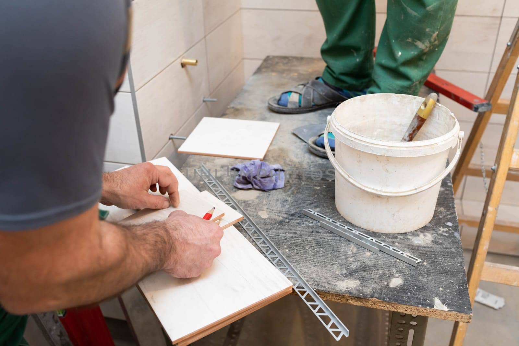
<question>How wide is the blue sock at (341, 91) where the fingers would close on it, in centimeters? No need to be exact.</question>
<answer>Roughly 8 cm.</answer>
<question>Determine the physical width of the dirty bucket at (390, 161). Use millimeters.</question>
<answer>269 mm wide.</answer>
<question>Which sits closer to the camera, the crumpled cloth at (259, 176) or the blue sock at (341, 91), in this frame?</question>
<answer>the crumpled cloth</answer>
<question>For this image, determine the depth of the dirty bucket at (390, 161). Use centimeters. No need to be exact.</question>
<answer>Depth: 108 cm.</answer>
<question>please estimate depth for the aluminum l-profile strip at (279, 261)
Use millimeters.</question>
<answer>The depth is 1112 mm.</answer>
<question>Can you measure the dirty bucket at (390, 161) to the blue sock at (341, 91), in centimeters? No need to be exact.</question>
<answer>Estimated: 65 cm.</answer>
